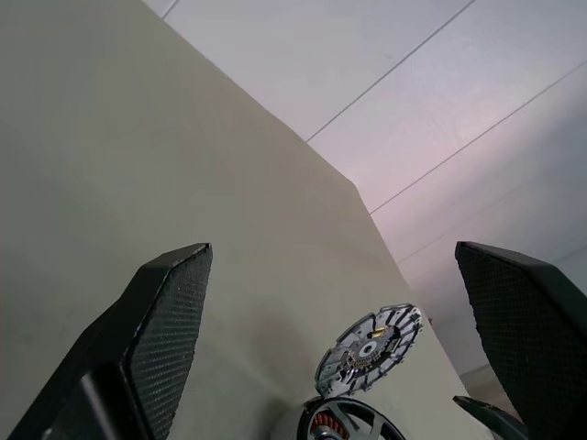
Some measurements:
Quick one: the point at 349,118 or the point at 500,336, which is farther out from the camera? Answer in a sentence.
For the point at 500,336 versus the point at 349,118, the deeper object is the point at 349,118.
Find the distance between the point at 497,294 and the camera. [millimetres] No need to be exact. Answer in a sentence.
The distance between the lens and the point at 497,294 is 83 mm.
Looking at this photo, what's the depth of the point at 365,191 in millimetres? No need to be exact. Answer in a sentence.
From the lens, the point at 365,191 is about 908 mm away.
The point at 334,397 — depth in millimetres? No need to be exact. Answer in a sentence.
In this image, the depth of the point at 334,397 is roughly 248 mm.
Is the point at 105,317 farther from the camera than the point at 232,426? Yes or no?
no
